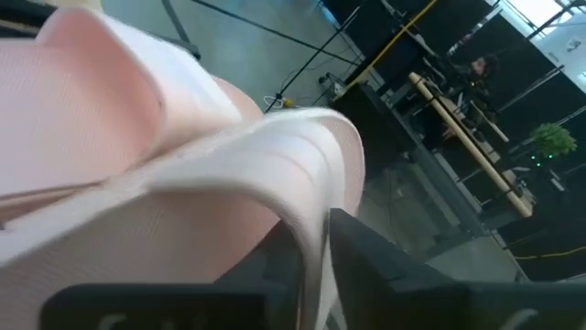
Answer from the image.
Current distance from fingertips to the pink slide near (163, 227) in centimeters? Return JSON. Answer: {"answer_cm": 6.6}
